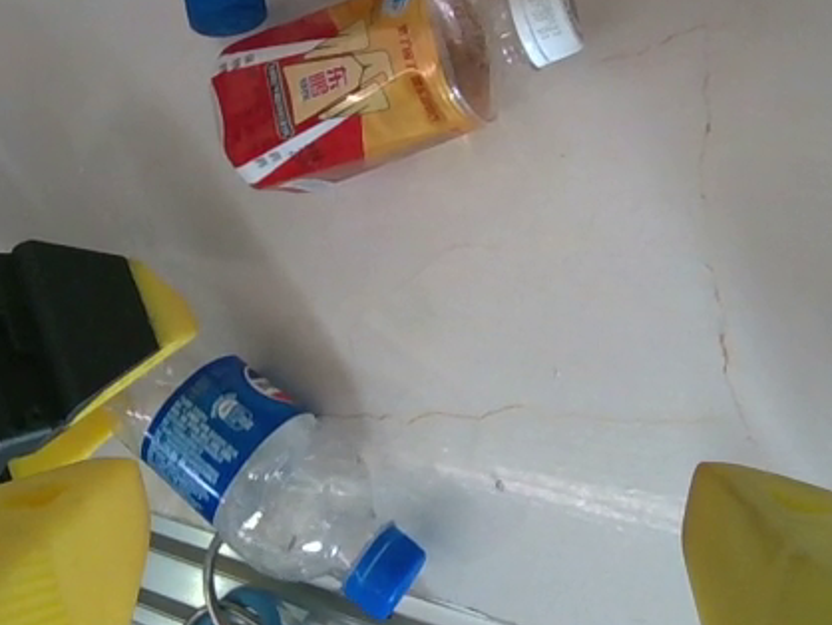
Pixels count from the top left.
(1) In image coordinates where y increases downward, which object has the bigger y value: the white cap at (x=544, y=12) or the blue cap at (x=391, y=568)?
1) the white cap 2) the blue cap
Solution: 2) the blue cap
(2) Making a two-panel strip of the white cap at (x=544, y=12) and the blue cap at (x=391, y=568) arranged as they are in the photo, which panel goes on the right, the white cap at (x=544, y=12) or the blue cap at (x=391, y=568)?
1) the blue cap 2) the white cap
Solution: 2) the white cap
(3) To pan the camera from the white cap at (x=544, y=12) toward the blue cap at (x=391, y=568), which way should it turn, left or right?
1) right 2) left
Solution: 2) left
